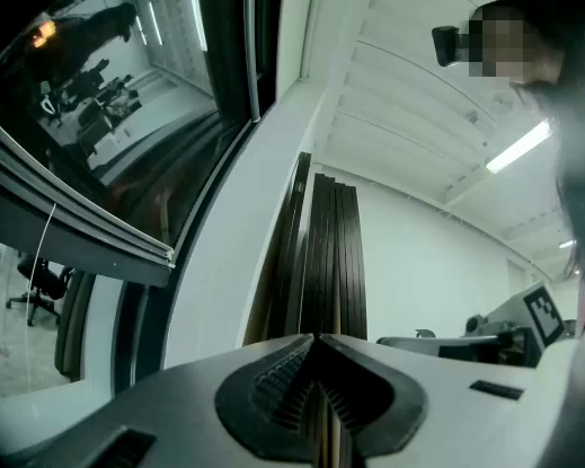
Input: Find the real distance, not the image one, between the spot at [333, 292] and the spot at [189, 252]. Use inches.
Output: 24.1 inches
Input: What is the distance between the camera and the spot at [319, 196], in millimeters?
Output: The depth is 939 millimeters.
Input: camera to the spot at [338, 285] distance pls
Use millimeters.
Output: Approximately 750 millimeters.
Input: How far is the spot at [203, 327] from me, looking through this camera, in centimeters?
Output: That's 50.8 centimeters.
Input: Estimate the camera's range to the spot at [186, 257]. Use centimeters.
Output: Approximately 56.9 centimeters.
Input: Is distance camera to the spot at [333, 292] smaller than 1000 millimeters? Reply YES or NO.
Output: YES
